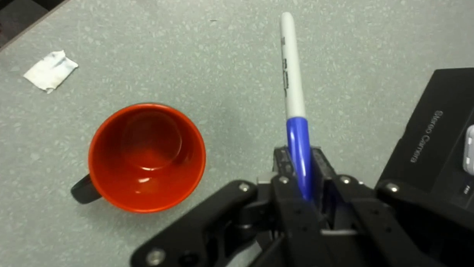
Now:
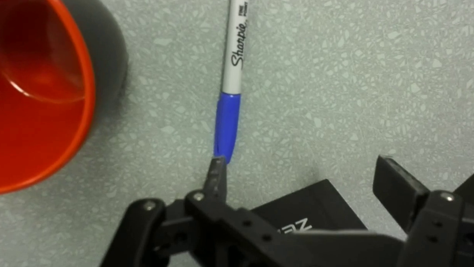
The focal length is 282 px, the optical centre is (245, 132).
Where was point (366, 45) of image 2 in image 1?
[308, 97]
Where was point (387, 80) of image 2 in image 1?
[325, 112]
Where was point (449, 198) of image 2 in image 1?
on the gripper
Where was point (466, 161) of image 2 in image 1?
[385, 145]
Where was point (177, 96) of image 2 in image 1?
[215, 149]
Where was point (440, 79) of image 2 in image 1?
[353, 104]
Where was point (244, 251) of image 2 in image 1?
on the gripper
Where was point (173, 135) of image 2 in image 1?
[216, 172]
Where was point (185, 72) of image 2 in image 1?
[217, 135]
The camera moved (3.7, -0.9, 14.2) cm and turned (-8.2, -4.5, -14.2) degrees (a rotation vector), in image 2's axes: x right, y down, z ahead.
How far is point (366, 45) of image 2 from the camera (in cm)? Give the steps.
Same point in image 1: (308, 97)
Lens distortion: small
Without the rotation = (308, 97) rotated by (8.2, 4.5, 14.2) degrees = (346, 75)
Parallax in y = 75 - 45 = 30 px
Pixels from centre = 75 - 132 = -57 px
Depth = (focal length * move down - pixels from centre * move ahead) / parallax = (282 * (-0.9) - (-57) * 14.2) / 30 = (-253.8 - (-809.4)) / 30 = 555.6 / 30 = 18.5 cm
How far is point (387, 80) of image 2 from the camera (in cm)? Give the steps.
Same point in image 1: (325, 112)
Lens distortion: small
Without the rotation = (325, 112) rotated by (8.2, 4.5, 14.2) degrees = (359, 94)
Parallax in x = 359 - 387 = -28 px
Pixels from centre = 359 - 245 = 114 px
Depth = (focal length * move right - pixels from centre * move ahead) / parallax = (282 * 3.7 - 114 * 14.2) / (-28) = (1043.4 - 1618.8) / (-28) = -575.4 / (-28) = 20.6 cm
